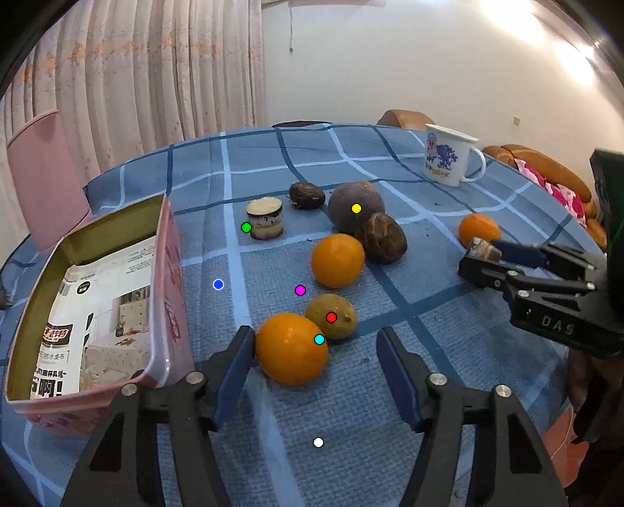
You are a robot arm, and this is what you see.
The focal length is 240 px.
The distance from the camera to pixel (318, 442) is 90 millimeters.
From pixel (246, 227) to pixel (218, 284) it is 80 millimeters.
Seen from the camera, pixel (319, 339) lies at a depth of 109 millimeters.
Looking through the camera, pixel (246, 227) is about 227 millimeters away.
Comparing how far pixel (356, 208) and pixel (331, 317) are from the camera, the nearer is pixel (331, 317).
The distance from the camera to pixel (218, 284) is 167 millimeters.
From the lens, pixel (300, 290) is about 165 millimeters away.
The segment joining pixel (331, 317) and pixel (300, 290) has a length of 46 millimeters.
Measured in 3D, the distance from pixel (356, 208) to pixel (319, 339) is 119 millimeters.
